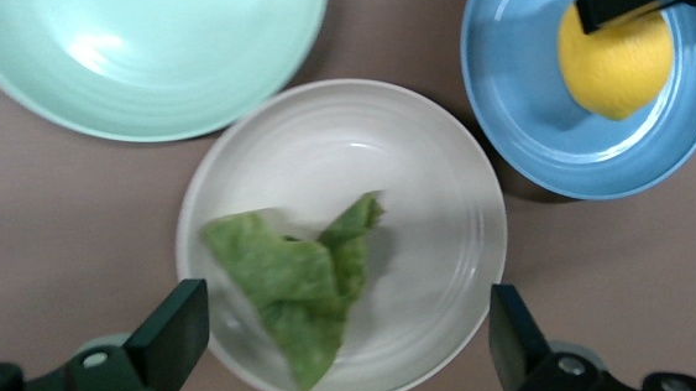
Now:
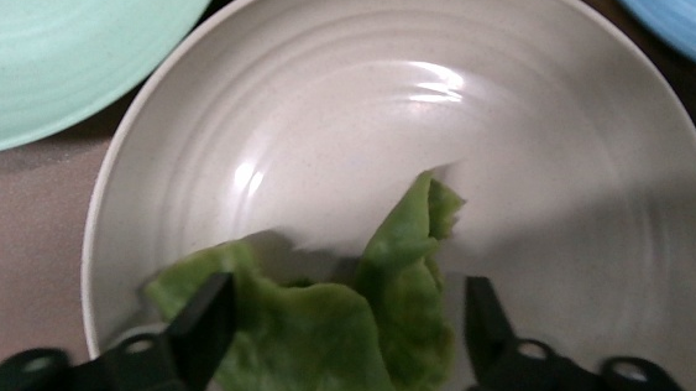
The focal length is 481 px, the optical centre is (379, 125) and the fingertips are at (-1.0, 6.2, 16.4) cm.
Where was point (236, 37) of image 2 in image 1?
[287, 104]
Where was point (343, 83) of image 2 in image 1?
[333, 136]
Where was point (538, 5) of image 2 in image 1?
[440, 119]
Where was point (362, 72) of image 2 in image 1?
[345, 132]
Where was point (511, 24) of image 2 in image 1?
[425, 124]
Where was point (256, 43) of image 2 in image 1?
[295, 108]
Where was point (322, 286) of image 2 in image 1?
[303, 242]
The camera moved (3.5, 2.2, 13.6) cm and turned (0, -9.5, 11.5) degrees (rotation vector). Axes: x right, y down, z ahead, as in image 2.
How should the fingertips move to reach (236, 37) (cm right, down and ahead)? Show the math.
Same point in image 1: (287, 104)
Lens distortion: small
With the camera's turn undone = (287, 104) rotated by (0, 9.5, -11.5) degrees = (365, 115)
Parallax in x = 365 - 236 = 129 px
Pixels from centre = 365 - 379 = -14 px
Depth = (focal length * move right - pixels from centre * move ahead) / parallax = (481 * 3.5 - (-14) * 13.6) / 129 = (1683.5 - (-190.4)) / 129 = 1873.9 / 129 = 14.5 cm
Right of the camera = (x - centre x) * depth / focal length = (236 - 379) * 14.5 / 481 = -4.3 cm
Down from the camera = (y - centre y) * depth / focal length = (37 - 125) * 14.5 / 481 = -2.7 cm
Offset = (right, down, depth) - fingertips = (-4.3, -2.7, 14.5) - (-1.0, 6.2, 16.4) = (-3.3, -8.9, -1.9) cm
Is that point where the fingertips would close? no
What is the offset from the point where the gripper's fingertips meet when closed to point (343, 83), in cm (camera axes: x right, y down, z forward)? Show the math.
Same point in image 1: (333, 136)
Lens distortion: small
With the camera's turn undone = (333, 136) rotated by (0, 9.5, -11.5) degrees = (416, 137)
Parallax in x = 416 - 343 = 73 px
Pixels from centre = 416 - 379 = 37 px
Depth = (focal length * move right - pixels from centre * move ahead) / parallax = (481 * 3.5 - 37 * 13.6) / 73 = (1683.5 - 503.2) / 73 = 1180.3 / 73 = 16.2 cm
Right of the camera = (x - centre x) * depth / focal length = (343 - 379) * 16.2 / 481 = -1.2 cm
Down from the camera = (y - centre y) * depth / focal length = (83 - 125) * 16.2 / 481 = -1.4 cm
Offset = (right, down, depth) - fingertips = (-1.2, -1.4, 16.2) - (-1.0, 6.2, 16.4) = (-0.2, -7.6, -0.2) cm
Is that point where the fingertips would close? no
